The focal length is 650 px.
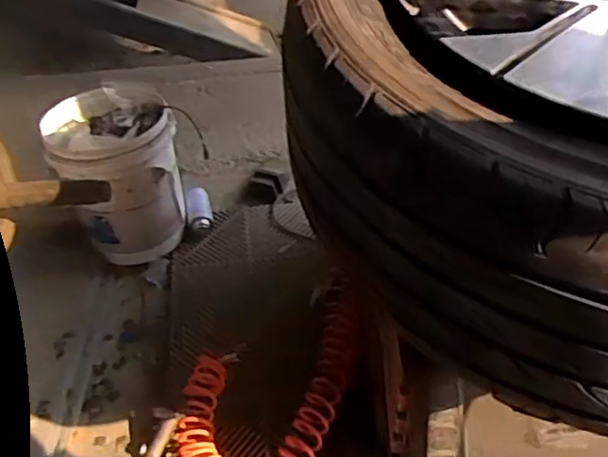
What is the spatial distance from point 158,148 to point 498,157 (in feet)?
3.789

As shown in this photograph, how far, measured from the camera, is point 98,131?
4.986 ft

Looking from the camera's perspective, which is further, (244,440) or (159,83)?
(159,83)

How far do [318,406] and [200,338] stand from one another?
14.11 inches

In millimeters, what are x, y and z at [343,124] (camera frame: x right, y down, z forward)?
(30, -80, 493)

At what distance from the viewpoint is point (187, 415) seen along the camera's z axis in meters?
1.257

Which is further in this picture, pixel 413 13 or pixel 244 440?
pixel 244 440

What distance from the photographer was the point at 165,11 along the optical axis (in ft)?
8.629

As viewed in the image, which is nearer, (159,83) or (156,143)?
(156,143)

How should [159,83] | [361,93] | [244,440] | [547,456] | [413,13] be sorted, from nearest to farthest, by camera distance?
[361,93] < [413,13] < [547,456] < [244,440] < [159,83]

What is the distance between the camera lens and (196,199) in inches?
65.76

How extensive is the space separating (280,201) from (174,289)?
0.367 meters

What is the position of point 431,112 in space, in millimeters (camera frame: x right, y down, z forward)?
(90, -82, 456)

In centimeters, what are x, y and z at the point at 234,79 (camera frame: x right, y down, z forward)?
(-23.7, -50.7, 220.9)

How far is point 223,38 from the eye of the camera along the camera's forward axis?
98.81 inches

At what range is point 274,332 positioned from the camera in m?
1.450

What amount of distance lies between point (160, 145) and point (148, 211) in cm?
17.1

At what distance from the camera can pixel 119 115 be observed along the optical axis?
1.563m

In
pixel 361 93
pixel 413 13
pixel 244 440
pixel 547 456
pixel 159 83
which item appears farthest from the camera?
pixel 159 83

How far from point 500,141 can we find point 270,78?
1.820 metres

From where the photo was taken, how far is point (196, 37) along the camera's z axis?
247.1 cm

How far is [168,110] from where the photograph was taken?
149.0 cm

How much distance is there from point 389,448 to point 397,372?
0.667ft
